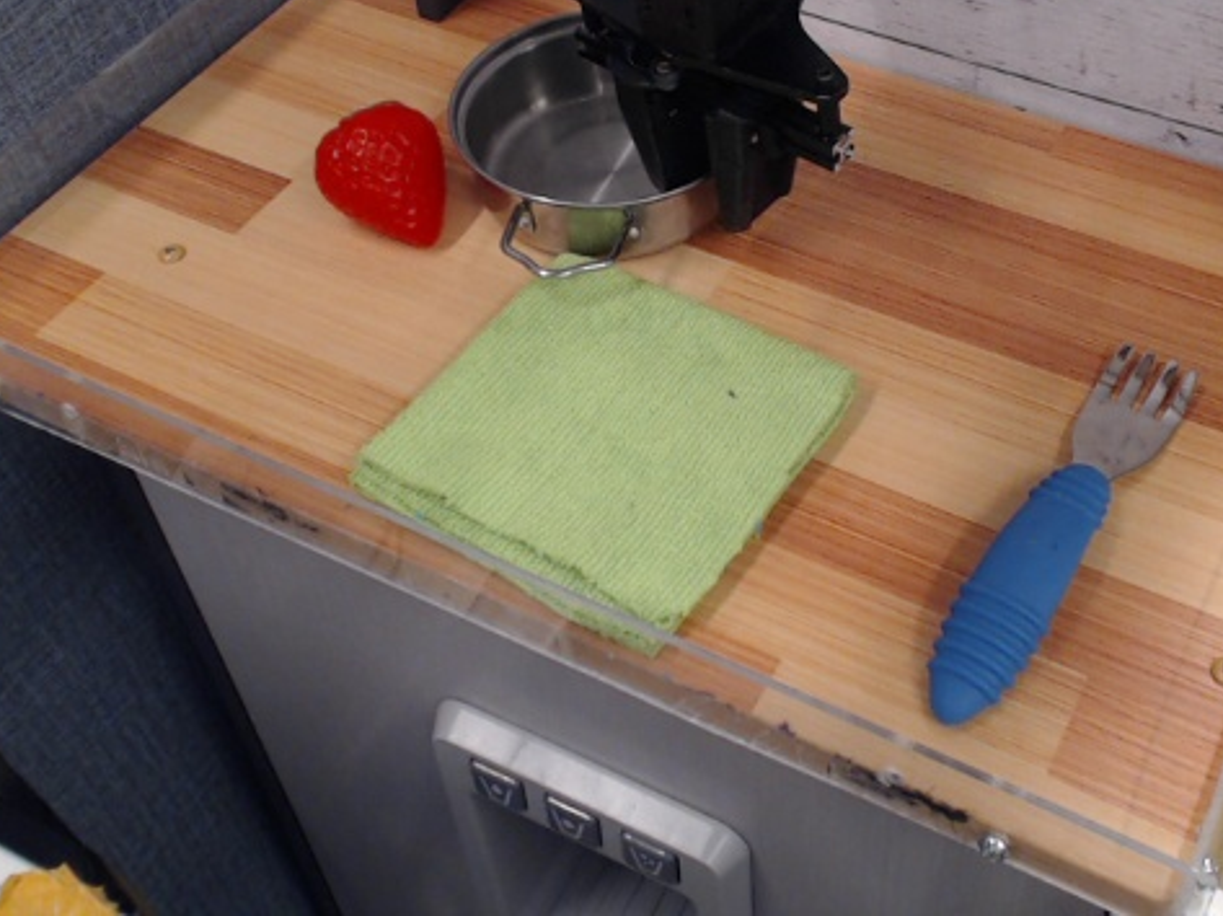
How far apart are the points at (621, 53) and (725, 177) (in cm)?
4.9
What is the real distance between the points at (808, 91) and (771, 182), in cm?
6.0
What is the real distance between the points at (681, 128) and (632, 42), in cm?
3.4
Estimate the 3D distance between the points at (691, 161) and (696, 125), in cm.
1.3
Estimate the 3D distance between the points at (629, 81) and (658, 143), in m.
0.025
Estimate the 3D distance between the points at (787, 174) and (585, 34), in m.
0.076
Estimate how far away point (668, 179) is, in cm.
49.9
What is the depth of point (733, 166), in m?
0.461
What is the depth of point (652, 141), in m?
0.483
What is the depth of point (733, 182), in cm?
46.7
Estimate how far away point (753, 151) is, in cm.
45.2
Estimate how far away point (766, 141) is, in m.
0.455
